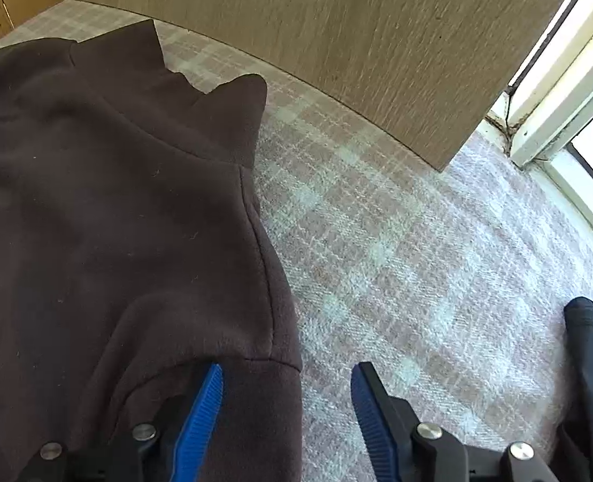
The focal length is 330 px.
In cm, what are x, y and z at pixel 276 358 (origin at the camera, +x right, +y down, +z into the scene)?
(-0.7, 3.9, 10.3)

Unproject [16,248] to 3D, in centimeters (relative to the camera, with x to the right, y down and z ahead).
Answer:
(-12.8, -0.1, 10.9)

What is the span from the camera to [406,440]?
6.0cm

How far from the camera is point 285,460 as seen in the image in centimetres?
8.9

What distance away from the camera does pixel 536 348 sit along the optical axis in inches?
5.00

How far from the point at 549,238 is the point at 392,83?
0.13 m

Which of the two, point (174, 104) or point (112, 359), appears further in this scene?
point (174, 104)

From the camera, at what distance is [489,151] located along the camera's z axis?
172 millimetres

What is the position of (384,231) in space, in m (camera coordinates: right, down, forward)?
(0.039, -0.005, 0.142)

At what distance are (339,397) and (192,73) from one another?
7.54 inches

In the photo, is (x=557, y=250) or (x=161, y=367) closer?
(x=161, y=367)

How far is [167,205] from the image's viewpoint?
12.5 centimetres

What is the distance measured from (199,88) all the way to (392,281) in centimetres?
14.6

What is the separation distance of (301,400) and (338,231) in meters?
0.07

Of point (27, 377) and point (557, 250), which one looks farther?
point (557, 250)

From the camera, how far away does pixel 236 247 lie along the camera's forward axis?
11.6 centimetres

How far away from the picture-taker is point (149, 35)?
169 mm

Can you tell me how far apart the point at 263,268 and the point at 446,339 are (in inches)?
3.26

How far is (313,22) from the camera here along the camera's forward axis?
0.14m

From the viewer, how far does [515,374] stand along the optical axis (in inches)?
4.75

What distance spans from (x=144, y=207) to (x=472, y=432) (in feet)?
0.56
